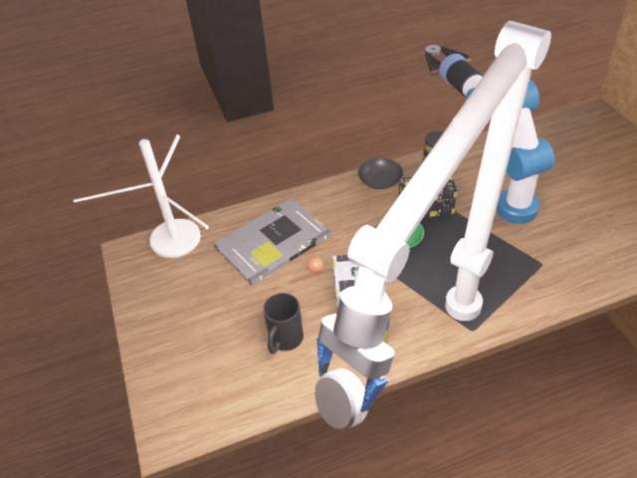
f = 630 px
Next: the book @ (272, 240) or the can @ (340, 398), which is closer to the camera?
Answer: The can
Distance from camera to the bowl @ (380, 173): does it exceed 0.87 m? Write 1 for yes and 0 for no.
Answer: 1
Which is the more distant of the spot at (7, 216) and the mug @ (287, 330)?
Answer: The spot at (7, 216)
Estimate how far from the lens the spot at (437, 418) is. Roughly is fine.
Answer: About 1.9 m
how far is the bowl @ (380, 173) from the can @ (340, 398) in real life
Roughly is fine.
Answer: About 0.8 m
